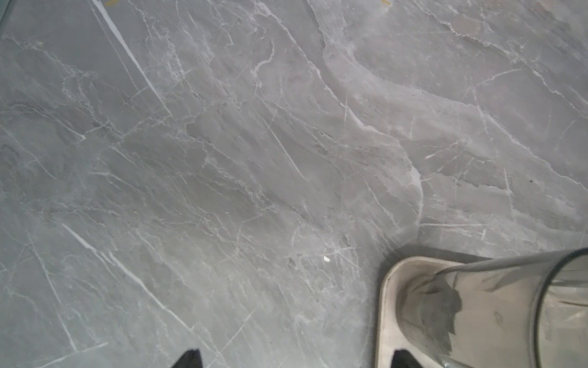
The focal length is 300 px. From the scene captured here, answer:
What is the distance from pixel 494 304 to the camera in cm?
14.2

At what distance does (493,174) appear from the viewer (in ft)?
0.974

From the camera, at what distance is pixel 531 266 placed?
136 millimetres

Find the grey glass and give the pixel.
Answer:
[489, 334]

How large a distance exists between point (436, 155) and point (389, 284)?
13.0 centimetres

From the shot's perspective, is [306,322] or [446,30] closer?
[306,322]

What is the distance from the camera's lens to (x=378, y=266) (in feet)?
0.845

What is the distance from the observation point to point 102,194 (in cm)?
24.0

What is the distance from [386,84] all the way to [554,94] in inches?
7.94

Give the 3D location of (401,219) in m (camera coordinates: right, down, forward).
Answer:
(0.099, 0.031, 0.271)

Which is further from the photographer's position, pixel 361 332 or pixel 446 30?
pixel 446 30

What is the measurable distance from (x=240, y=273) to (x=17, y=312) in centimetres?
15.7

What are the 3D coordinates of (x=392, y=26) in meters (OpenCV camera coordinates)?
(0.105, -0.155, 0.321)

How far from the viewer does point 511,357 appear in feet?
0.405

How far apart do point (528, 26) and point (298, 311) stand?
1.309 feet

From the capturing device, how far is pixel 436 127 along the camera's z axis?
300 millimetres

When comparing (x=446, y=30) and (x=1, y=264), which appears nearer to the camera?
(x=1, y=264)

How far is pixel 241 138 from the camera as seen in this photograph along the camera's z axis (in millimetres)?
267
